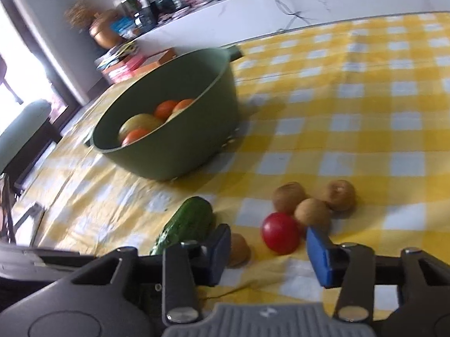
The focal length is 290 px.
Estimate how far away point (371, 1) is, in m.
1.378
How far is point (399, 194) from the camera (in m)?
0.209
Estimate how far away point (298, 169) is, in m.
0.268
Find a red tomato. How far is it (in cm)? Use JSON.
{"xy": [280, 232], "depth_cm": 20.4}
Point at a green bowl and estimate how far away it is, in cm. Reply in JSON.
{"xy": [183, 143], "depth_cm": 27.2}
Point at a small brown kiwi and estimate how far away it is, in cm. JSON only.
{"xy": [287, 197], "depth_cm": 22.2}
